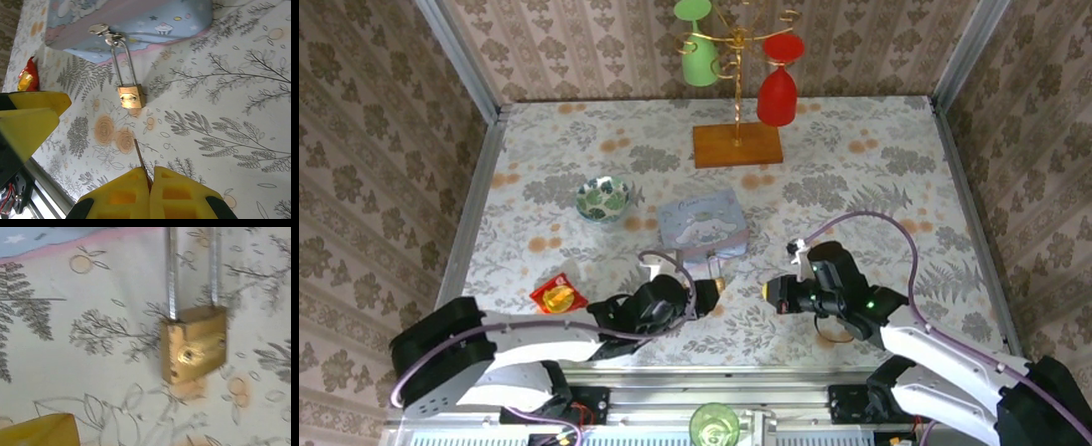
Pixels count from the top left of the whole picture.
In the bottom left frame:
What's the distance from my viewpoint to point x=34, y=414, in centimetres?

14cm.

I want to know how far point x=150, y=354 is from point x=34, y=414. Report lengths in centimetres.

5cm.

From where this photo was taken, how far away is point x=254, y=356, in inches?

7in.

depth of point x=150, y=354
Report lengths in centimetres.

17cm.

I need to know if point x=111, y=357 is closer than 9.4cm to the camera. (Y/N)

N.

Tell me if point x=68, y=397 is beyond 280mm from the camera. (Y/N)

N.

